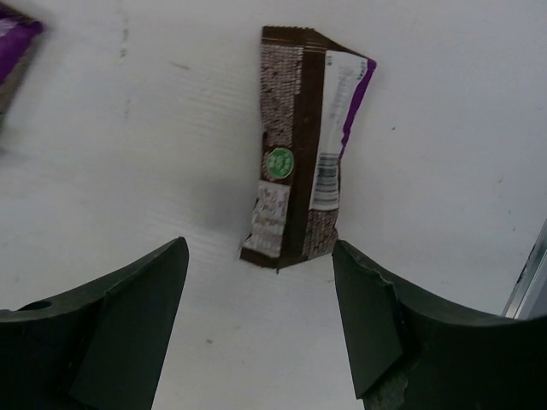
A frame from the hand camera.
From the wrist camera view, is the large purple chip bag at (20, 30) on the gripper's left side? yes
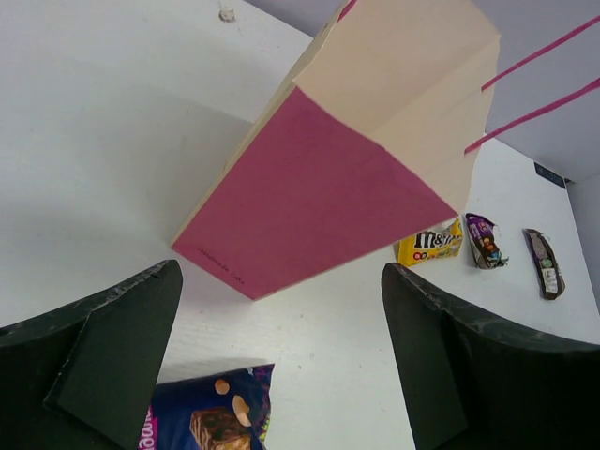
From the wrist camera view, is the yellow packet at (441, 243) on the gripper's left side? no
